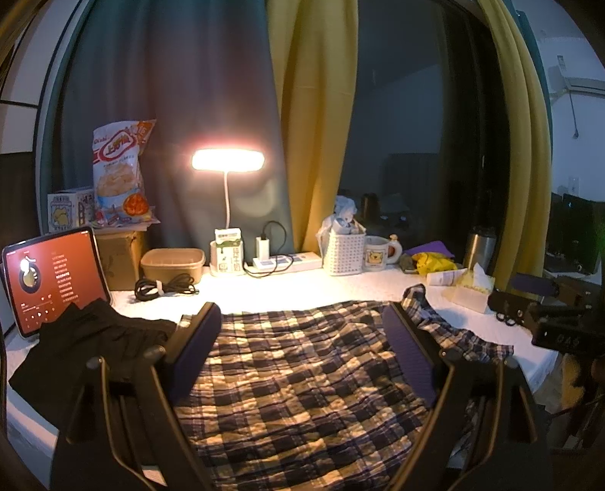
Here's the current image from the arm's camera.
Quick one: depth of point 369,126? Use centimetres. Return JSON.
=> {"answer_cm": 78.0}
Report the depth value at point 119,315. Use centimetres. Return JSON.
=> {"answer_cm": 31.9}
Which is at a greater distance from the camera, point 178,225 or point 485,155? Return JSON.
=> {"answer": "point 485,155"}
Estimate the distance that separates point 189,171 and point 485,155. Use centimetres. Return JSON.
=> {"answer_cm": 123.0}
I need the actual distance from point 119,315 to point 283,76, not the on-screen one. Use centimetres. Return JSON.
=> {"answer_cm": 64.5}
What depth does the camera see point 189,171 at? Use centimetres. Return JSON.
=> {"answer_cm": 51.4}
I'm wondering how far point 223,165 is from point 369,126. Use centimetres. Return JSON.
=> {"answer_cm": 59.1}
